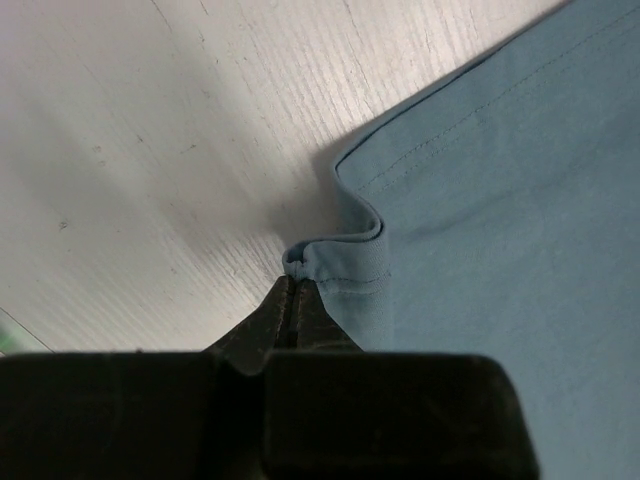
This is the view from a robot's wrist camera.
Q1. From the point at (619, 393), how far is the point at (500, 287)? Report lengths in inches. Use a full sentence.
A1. The straight-line distance between the point at (619, 393) and the point at (500, 287) is 5.8 inches.

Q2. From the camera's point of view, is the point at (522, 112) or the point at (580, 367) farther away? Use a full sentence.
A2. Ranking the point at (580, 367) and the point at (522, 112) by depth, the farther comes out as the point at (580, 367).

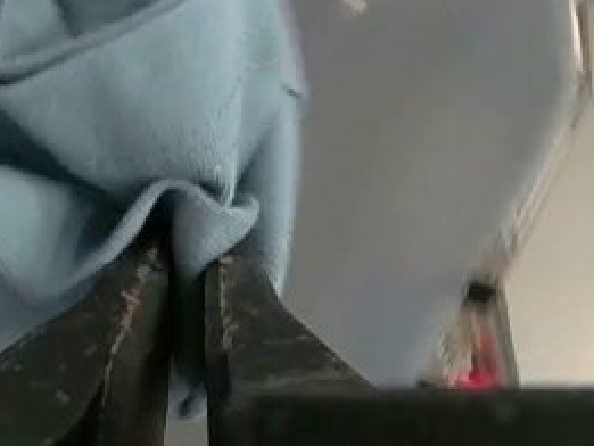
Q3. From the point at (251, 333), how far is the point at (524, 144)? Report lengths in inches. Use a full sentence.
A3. The straight-line distance between the point at (251, 333) and the point at (524, 144) is 31.1 inches.

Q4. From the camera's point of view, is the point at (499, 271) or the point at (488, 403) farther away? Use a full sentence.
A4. Ranking the point at (488, 403) and the point at (499, 271) by depth, the farther comes out as the point at (499, 271).

